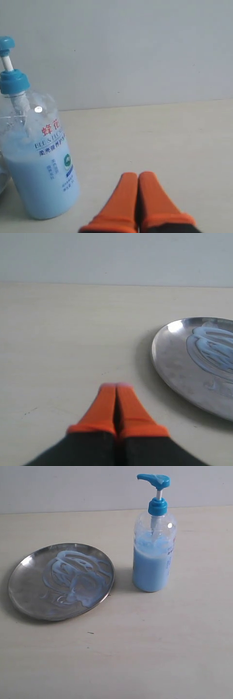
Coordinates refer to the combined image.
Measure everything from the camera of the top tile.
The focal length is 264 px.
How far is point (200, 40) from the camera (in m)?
0.629
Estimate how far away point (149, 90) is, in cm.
70.3
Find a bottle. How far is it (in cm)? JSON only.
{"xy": [38, 156], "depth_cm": 35.4}
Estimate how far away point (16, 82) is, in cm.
33.4
